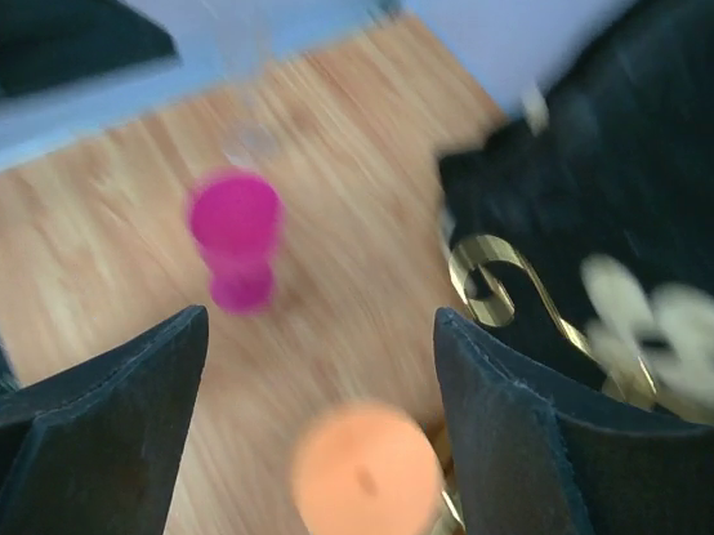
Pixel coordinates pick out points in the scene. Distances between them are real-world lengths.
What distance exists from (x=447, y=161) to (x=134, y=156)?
0.397 metres

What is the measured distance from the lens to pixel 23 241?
55.1cm

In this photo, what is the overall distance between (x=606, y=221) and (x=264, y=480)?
38.7cm

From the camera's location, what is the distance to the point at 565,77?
1.533 feet

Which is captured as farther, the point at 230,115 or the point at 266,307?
the point at 230,115

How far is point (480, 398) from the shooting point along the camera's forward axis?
4.07 inches

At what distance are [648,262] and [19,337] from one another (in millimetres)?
573

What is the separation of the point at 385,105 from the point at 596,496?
0.702 m

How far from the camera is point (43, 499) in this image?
67 millimetres

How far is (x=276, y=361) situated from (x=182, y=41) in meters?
0.450

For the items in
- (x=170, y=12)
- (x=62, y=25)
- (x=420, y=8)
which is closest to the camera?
(x=62, y=25)

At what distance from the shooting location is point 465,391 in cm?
11.5

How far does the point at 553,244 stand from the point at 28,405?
0.367 meters

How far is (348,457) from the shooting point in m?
0.260

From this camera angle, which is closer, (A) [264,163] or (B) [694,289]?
(B) [694,289]

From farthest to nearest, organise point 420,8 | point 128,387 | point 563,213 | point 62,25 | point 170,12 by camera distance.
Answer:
point 420,8, point 170,12, point 563,213, point 62,25, point 128,387

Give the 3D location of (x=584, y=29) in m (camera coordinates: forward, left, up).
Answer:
(0.581, -0.265, 0.278)

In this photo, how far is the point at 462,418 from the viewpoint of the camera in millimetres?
118

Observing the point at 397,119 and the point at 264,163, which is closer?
the point at 264,163

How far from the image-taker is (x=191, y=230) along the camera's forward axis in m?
0.416

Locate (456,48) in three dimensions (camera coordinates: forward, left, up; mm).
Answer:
(764, -153, 337)

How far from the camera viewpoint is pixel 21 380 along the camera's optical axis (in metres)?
0.494

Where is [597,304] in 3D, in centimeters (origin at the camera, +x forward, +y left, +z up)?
(35.8, -16.9, -2.6)
